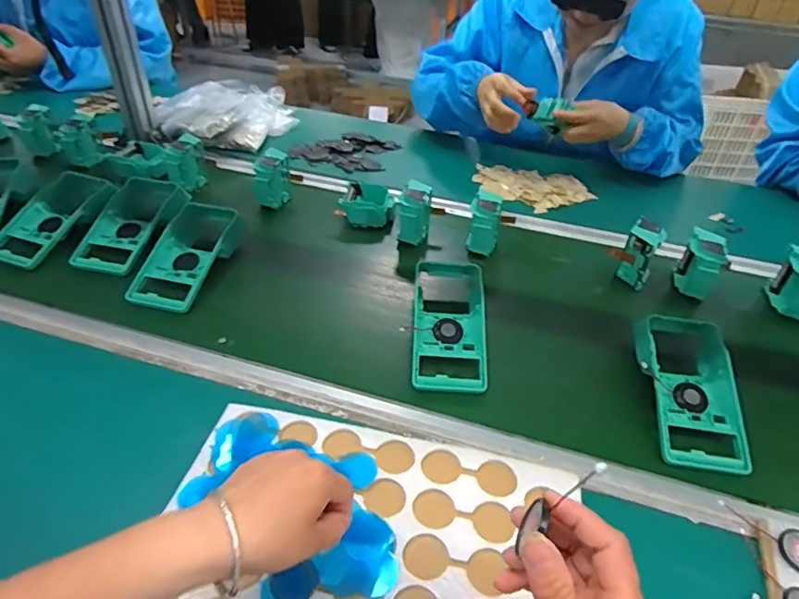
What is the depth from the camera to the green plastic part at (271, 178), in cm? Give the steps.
Edge pixels: (270, 147), (272, 209)
Actual span across the view ~ 9.8 cm
Apparent span = sqrt((272 - 270)**2 + (209 - 147)**2) = 62 px
Focal length ~ 540 px
Depth = focal length * actual span / apparent span = 540 * 9.8 / 62 = 85.4 cm
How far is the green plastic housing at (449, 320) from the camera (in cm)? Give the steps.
Edge pixels: (450, 262), (449, 392)
Actual span across the view ~ 15.1 cm
Apparent span = sqrt((450 - 449)**2 + (392 - 262)**2) = 130 px
Depth = focal length * actual span / apparent span = 540 * 15.1 / 130 = 62.7 cm
